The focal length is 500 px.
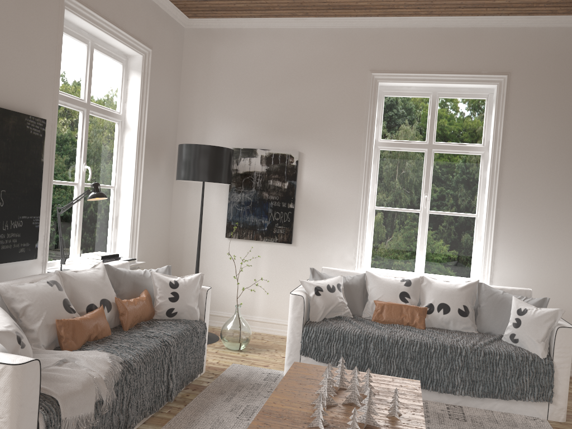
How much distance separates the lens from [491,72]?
4438 mm

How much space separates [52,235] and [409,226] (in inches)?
124

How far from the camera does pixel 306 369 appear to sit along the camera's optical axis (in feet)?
9.94

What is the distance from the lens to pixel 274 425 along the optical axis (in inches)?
87.9

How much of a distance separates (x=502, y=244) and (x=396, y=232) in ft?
3.14

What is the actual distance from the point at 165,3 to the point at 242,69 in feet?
3.05

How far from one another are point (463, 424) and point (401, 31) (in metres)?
3.38

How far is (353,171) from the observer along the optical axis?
4.73 m

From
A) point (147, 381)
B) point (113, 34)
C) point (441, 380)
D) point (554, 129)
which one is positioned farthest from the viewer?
point (554, 129)

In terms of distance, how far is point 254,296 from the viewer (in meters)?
4.95

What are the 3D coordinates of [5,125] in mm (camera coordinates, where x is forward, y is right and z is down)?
(2880, -1632, -515)

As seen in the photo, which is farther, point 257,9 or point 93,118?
point 257,9

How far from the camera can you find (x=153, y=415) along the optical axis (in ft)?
9.54

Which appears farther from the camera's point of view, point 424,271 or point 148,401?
point 424,271

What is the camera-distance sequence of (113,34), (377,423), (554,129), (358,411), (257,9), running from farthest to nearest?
(257,9), (554,129), (113,34), (358,411), (377,423)

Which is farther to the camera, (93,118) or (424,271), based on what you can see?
(424,271)

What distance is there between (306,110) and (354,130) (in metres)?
0.51

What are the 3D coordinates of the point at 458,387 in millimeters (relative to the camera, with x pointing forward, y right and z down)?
(3384, 1177, 1181)

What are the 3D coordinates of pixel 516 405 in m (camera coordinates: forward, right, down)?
(3.36, 1.56, 1.30)

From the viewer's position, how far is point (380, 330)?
3639 millimetres

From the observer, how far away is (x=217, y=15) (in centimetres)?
488

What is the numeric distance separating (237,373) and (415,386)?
141 cm

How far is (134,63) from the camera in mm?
4444
